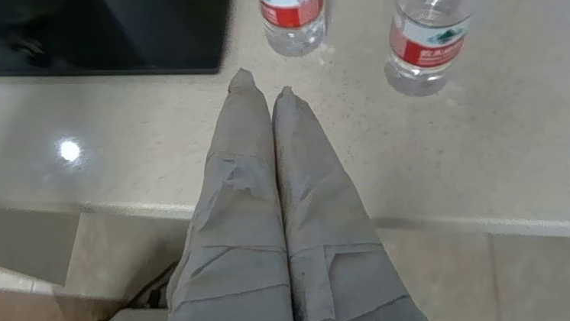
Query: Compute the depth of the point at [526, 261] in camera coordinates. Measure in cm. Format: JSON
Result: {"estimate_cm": 119.9}
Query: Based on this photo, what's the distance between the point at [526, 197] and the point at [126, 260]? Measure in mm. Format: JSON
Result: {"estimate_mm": 1079}
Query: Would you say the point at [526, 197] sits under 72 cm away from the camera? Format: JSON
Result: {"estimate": true}
